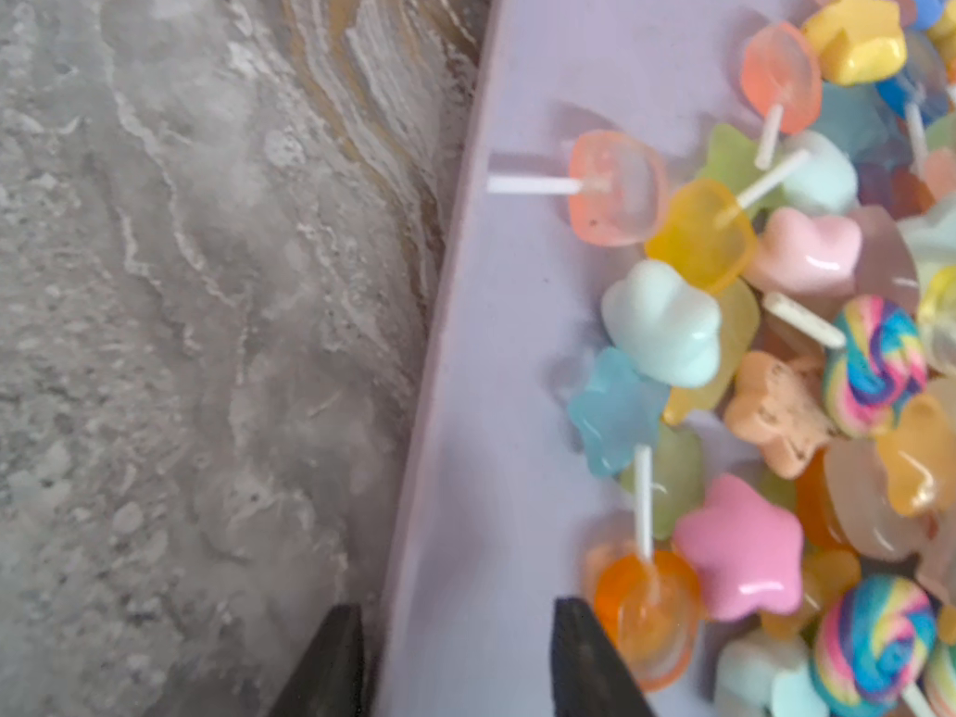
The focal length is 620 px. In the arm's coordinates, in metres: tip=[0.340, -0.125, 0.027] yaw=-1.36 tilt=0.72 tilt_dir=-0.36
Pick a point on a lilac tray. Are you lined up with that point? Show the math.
Lilac tray: pixel (625, 21)
Going straight down, the gripper lands at: (434, 606)
Error right in the image ≈ 0.043 m
Error up in the image ≈ 0.105 m
Image right, in the arm's axes = (cos(yaw), sin(yaw)) = (cos(-1.36), sin(-1.36)) = (0.209, -0.978)
Image up, in the arm's axes = (-sin(yaw), cos(yaw)) = (0.978, 0.209)
Move = error right × image right + error up × image up = 0.043 × (0.209, -0.978) + 0.105 × (0.978, 0.209) = (0.112, -0.020) m
Goal = tip + move = (0.340, -0.125) + (0.112, -0.020) = (0.452, -0.145) m
Length of the move = √(0.112² + (-0.020)²) = 0.114 m
Lined up (within 0.02 m)? 0.114 ≥ 0.02, so no
